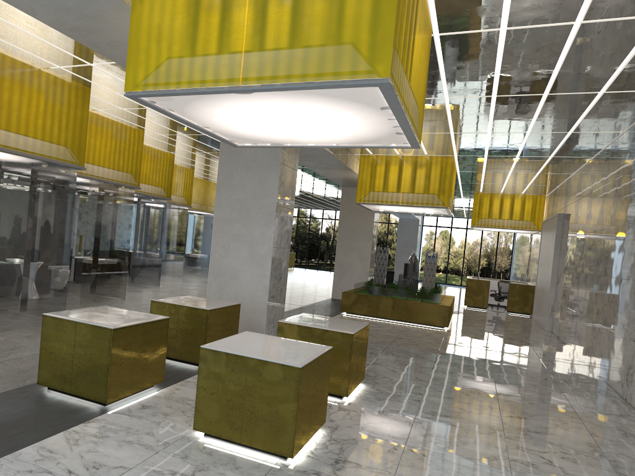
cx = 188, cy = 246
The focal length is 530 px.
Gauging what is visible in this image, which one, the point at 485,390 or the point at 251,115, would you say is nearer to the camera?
the point at 251,115

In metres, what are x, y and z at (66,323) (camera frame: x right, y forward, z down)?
(-1.75, 7.58, 1.11)

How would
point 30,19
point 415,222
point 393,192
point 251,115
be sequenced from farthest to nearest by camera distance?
point 415,222
point 393,192
point 30,19
point 251,115

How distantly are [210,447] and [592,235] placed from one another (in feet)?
47.3

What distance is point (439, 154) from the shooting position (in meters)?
17.6

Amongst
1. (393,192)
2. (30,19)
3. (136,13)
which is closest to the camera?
(136,13)

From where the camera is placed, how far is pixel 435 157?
59.2ft

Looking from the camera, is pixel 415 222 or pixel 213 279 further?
pixel 415 222

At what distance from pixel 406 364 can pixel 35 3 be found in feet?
34.1

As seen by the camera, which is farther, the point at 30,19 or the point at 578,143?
the point at 578,143

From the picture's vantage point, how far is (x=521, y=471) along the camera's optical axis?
6.48 metres

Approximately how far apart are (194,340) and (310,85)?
5.84 metres

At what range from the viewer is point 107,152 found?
1660cm

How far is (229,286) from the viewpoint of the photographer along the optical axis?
42.6 feet

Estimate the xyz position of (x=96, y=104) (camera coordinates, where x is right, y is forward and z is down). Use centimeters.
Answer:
(-260, 1496, -401)

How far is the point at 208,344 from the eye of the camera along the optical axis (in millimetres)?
6653

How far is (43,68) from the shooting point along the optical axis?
11.8m

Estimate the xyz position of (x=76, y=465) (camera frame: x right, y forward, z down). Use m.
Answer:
(-1.19, 5.55, 2.30)

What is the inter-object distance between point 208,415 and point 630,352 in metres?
9.44

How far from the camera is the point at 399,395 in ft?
30.8

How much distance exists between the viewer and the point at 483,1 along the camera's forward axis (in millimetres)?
6914

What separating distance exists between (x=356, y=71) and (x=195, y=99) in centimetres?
199

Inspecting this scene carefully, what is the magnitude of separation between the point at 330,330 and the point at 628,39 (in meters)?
6.05
